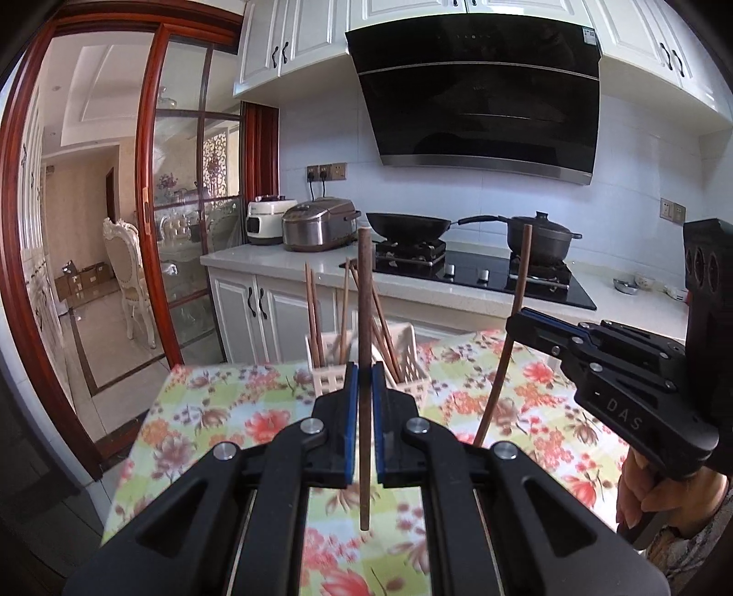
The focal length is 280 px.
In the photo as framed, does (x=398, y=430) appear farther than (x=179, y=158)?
No

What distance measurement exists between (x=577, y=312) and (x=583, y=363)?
628 millimetres

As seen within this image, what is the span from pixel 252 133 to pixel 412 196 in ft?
3.416

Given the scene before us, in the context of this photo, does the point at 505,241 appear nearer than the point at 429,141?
No

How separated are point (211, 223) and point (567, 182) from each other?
1788mm

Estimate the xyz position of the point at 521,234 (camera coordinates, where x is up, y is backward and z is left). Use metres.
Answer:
(0.205, -0.760, -0.480)

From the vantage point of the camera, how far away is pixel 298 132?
4.599 feet

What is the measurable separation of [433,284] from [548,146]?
71.4 cm

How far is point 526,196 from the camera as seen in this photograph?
1.002 m

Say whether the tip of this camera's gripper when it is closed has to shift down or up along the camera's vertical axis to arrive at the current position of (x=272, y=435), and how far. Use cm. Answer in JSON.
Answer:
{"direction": "down", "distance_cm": 16.8}

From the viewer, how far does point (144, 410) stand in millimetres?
1221

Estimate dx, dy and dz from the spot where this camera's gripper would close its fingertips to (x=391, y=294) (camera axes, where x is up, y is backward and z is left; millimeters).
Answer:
(55, -637, -69)

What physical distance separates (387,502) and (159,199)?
1482 millimetres

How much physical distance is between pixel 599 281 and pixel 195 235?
1.905 meters

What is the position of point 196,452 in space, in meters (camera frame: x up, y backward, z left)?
(-0.224, -0.321, 0.251)

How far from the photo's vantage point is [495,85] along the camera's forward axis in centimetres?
68.6

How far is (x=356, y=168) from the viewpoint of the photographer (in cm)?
131.8

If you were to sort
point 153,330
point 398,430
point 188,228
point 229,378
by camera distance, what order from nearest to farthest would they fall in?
point 398,430 < point 229,378 < point 188,228 < point 153,330

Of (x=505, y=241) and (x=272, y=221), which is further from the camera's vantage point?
(x=272, y=221)

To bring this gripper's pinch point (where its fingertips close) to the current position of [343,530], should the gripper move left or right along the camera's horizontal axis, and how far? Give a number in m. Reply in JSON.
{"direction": "left", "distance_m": 0.024}

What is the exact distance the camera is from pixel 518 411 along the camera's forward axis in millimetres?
410

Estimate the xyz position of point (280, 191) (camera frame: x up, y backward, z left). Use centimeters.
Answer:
(67.1, -158.5, 51.9)

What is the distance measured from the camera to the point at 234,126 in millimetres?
1315

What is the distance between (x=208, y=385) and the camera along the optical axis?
1.551ft

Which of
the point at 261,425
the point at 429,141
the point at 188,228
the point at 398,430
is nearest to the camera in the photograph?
the point at 398,430

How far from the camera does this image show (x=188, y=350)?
1.353 metres

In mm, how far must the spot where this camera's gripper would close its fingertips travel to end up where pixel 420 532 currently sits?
255
